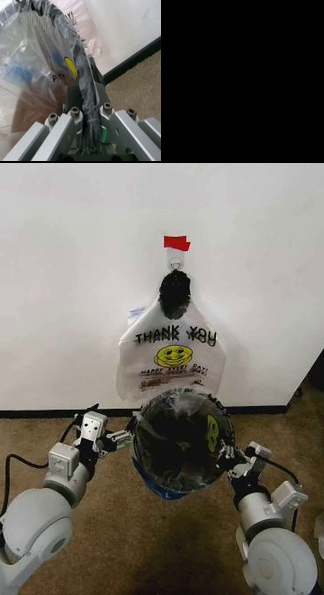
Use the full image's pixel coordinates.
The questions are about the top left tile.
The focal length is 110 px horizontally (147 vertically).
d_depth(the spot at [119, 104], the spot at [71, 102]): 38.2 cm
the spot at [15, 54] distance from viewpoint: 15.9 cm
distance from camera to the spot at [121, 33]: 43.4 cm
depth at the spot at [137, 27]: 43.3 cm
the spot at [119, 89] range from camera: 51.1 cm
